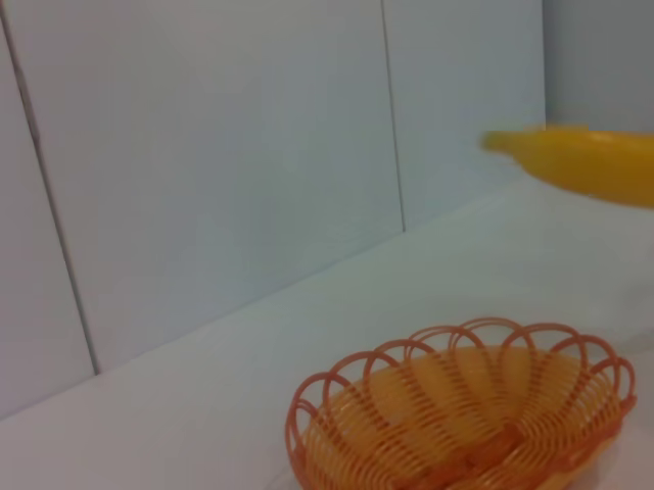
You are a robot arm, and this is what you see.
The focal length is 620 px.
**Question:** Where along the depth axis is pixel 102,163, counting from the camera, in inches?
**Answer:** 17.7 in

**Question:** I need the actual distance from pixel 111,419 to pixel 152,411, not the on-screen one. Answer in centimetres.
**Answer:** 2.7 cm

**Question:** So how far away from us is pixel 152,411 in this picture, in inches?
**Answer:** 16.3 in

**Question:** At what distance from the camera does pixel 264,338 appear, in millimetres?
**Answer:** 499 mm

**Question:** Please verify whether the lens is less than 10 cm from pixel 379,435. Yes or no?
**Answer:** no

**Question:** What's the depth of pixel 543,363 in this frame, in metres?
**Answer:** 0.340 m

